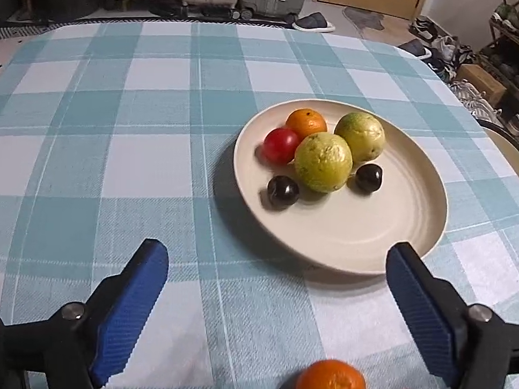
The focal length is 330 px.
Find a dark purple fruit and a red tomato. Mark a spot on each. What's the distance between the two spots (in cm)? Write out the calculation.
Dark purple fruit: pixel (284, 190), depth: about 25.4 cm
Red tomato: pixel (280, 144), depth: about 28.3 cm
Difference in the image plane: about 3.6 cm
Depth difference = 28.3 - 25.4 = 2.9 cm
Straight-line distance = sqrt(difference in the image plane^2 + depth difference^2) = sqrt(3.6^2 + 2.9^2) = 4.6 cm
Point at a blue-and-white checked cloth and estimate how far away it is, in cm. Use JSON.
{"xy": [99, 144], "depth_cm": 27.6}
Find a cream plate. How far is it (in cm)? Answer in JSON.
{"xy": [346, 231], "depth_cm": 26.0}
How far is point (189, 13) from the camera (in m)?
1.538
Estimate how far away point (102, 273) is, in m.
0.195
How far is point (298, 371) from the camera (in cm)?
17.6
